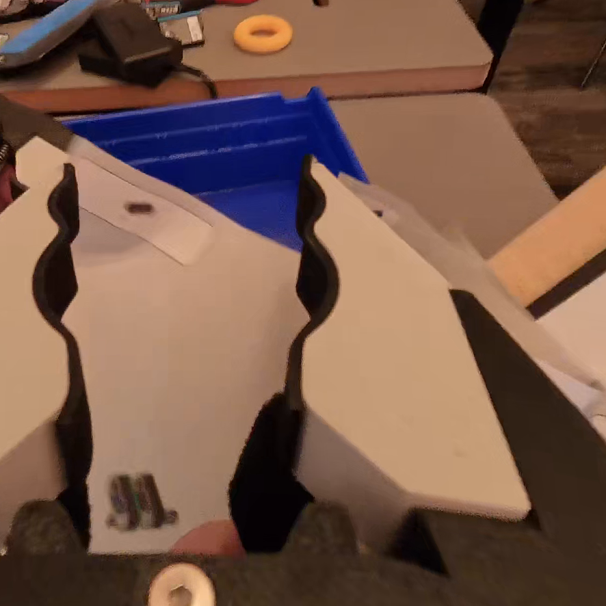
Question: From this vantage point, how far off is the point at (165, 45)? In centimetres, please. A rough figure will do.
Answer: 53 cm

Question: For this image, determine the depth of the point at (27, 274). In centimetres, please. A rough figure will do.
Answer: 9 cm

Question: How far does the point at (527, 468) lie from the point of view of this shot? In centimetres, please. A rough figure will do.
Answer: 8 cm

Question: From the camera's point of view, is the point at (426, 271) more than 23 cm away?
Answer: no

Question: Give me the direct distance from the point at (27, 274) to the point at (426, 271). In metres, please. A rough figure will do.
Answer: 0.07 m

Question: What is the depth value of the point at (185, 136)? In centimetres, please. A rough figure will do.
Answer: 47 cm

